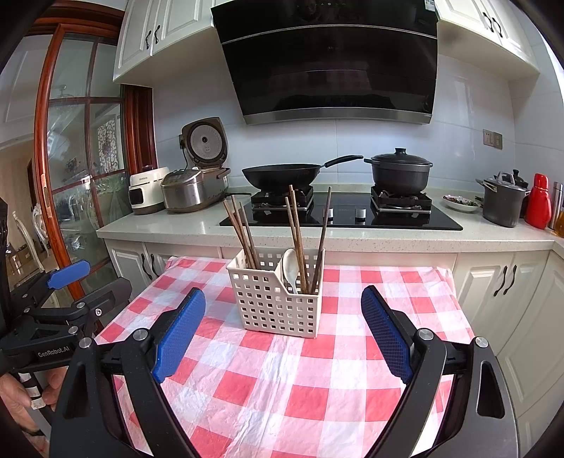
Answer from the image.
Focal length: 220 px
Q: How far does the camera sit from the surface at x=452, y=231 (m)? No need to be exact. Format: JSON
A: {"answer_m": 0.51}
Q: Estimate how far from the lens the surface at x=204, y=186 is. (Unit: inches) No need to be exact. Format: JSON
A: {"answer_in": 36}
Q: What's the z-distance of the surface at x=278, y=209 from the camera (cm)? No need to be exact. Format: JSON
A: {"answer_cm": 79}
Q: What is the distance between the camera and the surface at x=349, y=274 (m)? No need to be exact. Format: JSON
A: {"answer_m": 0.55}
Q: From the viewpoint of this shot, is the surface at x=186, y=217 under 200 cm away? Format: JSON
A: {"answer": true}
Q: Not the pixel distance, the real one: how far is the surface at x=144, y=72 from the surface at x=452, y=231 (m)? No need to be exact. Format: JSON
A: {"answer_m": 1.62}
